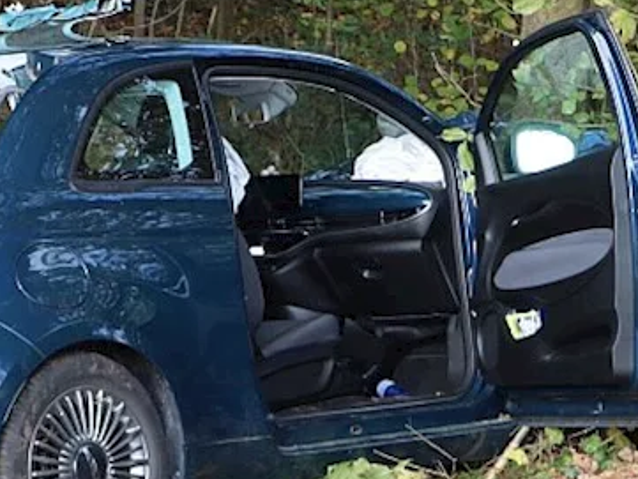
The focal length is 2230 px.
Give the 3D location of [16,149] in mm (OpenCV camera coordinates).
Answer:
(-941, -280, 6922)

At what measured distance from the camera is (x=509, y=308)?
7.81 m

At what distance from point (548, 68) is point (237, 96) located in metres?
1.20

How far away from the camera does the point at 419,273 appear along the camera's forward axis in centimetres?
832

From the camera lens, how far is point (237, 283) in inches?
293

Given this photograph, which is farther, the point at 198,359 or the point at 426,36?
the point at 426,36

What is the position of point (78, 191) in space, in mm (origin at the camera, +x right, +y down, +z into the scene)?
(-759, -150, 7021)

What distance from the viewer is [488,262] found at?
25.8 ft

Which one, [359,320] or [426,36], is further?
[426,36]

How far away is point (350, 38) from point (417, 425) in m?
7.88

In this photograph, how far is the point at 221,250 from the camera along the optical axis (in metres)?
7.41

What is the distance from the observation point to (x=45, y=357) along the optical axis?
6796 millimetres

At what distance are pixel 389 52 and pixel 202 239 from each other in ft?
27.4

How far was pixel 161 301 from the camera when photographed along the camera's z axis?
7.20 meters

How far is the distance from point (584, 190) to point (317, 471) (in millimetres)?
1360

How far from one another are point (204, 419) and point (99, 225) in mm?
770

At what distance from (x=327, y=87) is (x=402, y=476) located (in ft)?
4.70

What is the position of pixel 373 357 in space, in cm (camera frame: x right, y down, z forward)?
(21, 45, 844)

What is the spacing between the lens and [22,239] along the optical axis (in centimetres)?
680

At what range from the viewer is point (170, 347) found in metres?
7.21
